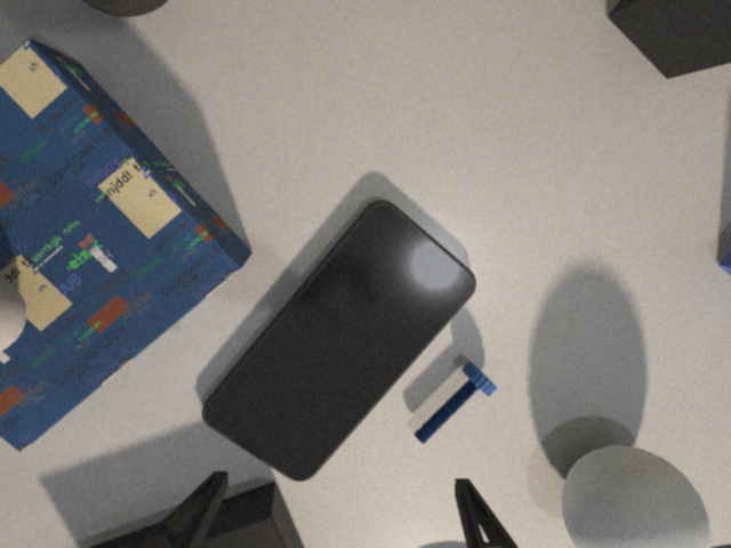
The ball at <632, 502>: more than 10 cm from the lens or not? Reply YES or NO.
YES.
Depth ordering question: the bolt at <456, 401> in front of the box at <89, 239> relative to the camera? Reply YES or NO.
NO.
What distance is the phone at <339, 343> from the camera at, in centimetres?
23.3 cm.
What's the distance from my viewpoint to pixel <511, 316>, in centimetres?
24.9 cm.
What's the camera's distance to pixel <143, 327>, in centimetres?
19.1 cm.
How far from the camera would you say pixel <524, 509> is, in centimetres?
27.7 cm.
